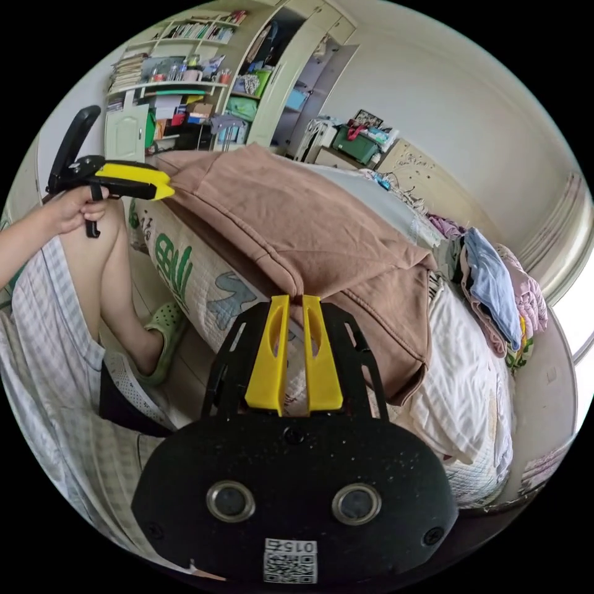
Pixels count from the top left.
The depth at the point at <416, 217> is 133.5 centimetres.
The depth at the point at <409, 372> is 20.7 centimetres.
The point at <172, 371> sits 55.8 centimetres from the camera.
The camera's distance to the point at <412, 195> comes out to 167.8 centimetres.
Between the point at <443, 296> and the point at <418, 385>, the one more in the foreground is the point at <418, 385>.
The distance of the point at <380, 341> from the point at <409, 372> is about 6.8 centimetres.
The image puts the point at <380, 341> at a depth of 21.8 centimetres.
